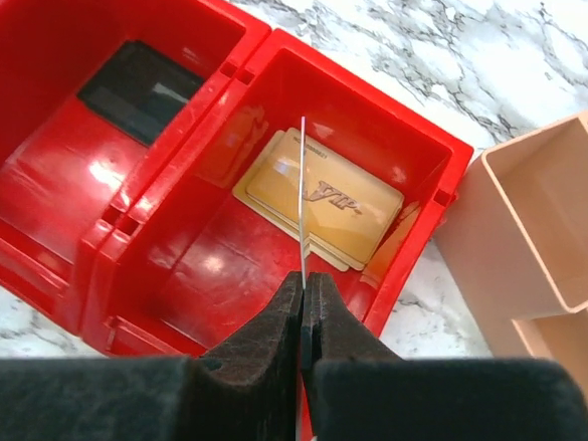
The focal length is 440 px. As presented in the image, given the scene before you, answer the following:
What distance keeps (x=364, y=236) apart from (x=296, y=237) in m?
0.042

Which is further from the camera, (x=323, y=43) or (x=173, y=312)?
(x=323, y=43)

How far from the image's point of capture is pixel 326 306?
0.349ft

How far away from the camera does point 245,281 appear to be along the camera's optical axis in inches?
10.41

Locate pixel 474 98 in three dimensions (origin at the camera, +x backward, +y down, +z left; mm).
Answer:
(-314, -90, -134)

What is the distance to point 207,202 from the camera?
24.8 cm

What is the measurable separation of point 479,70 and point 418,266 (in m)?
0.163

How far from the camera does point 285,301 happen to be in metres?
0.111

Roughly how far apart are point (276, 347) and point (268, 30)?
0.187 meters

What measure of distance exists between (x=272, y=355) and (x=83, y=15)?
26.0 centimetres

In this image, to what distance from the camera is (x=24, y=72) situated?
25.0 cm

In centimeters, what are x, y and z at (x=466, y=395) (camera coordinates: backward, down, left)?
(-3.1, 1.3, -1.3)

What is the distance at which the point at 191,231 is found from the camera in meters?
0.252

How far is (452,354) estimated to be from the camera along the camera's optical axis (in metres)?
0.260

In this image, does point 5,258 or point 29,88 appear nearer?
point 5,258

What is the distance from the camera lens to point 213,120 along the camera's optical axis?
0.205 m

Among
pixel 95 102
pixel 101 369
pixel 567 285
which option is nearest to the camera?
pixel 101 369

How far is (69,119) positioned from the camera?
0.287 meters

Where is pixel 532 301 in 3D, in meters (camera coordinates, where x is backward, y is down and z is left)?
(-0.206, 0.040, -0.118)

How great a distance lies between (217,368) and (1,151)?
0.260 metres

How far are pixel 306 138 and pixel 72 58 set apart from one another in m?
0.149

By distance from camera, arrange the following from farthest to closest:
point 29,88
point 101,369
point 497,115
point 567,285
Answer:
point 497,115
point 29,88
point 567,285
point 101,369
